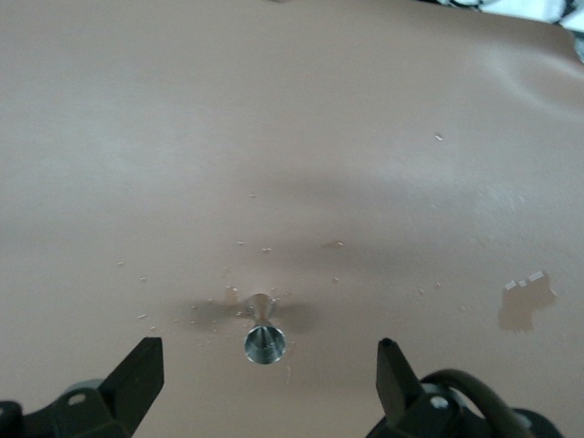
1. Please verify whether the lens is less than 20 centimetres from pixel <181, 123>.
no
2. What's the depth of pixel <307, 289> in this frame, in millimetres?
534 millimetres
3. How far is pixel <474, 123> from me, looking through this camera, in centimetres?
53.6 centimetres
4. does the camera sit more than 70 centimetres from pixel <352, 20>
no
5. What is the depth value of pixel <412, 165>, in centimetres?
53.1 centimetres
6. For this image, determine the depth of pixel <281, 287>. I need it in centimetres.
52.7 centimetres
